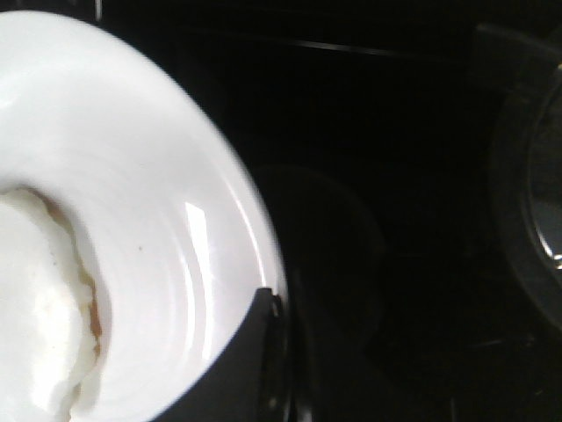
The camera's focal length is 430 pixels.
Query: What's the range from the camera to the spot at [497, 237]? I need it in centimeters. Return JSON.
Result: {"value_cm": 18.0}
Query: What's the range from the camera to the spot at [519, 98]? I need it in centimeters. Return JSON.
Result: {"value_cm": 17.5}
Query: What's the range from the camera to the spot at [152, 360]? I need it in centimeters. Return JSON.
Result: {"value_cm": 14.1}
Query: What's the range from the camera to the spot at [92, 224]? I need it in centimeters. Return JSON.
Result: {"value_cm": 14.6}
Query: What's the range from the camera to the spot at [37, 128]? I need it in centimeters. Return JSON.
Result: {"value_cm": 14.3}
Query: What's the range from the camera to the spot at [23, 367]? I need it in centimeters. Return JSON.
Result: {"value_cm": 15.3}
